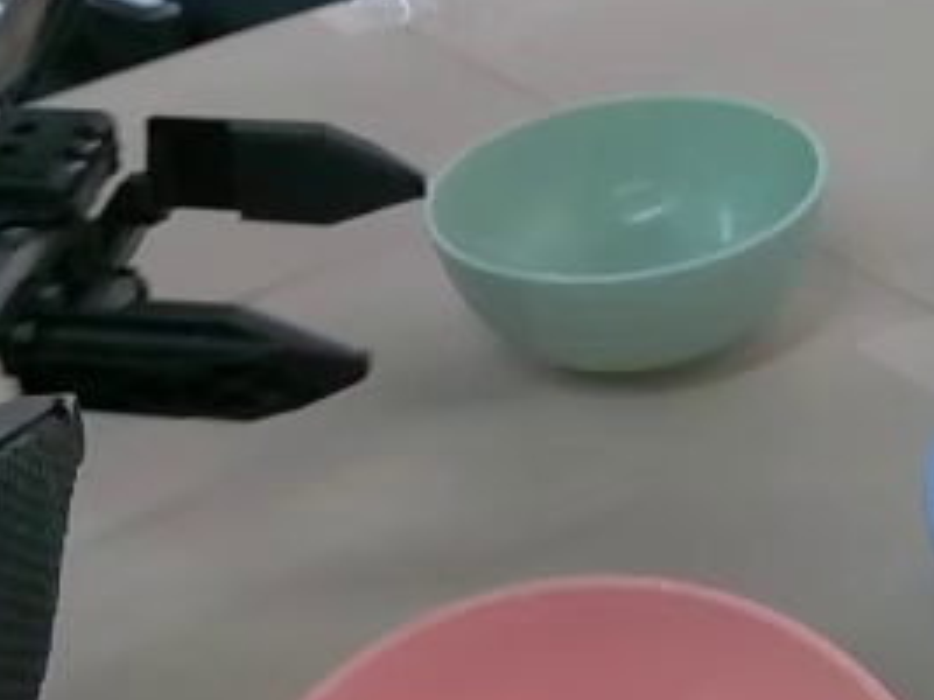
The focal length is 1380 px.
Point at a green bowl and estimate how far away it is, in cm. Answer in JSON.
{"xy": [620, 236], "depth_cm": 50.0}
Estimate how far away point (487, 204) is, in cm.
48.0
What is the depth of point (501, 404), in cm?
43.9
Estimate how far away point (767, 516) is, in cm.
37.4
